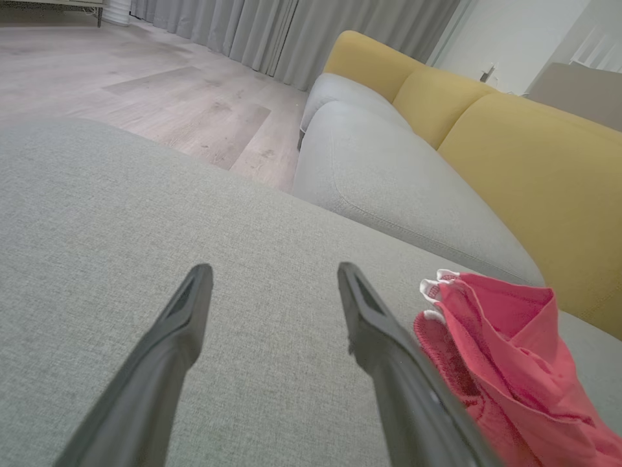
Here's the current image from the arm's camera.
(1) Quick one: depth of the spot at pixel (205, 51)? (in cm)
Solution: The spot at pixel (205, 51) sits about 311.8 cm away.
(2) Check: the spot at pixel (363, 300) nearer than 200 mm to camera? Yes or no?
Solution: Yes
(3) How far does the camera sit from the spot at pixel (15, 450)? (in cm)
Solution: 12.2 cm or so.
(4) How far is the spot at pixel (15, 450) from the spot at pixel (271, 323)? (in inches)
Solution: roughly 6.3 in
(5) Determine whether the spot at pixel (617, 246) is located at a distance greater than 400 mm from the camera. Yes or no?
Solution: Yes
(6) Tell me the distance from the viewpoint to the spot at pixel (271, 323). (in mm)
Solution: Looks like 237 mm.
